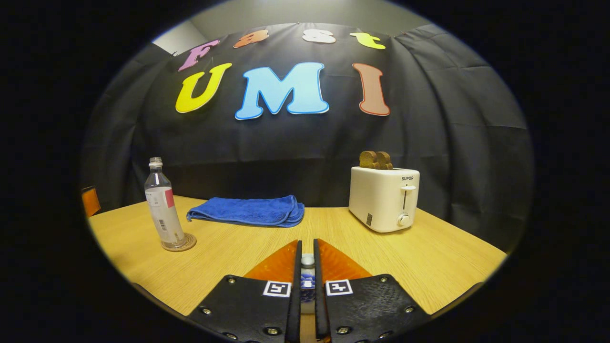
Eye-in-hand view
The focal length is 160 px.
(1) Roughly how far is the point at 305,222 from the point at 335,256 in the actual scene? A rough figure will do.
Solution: 12 inches
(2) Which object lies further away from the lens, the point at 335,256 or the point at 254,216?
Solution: The point at 254,216
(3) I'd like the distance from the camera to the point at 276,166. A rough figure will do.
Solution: 20 inches
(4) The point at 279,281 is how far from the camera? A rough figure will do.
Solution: 3 inches
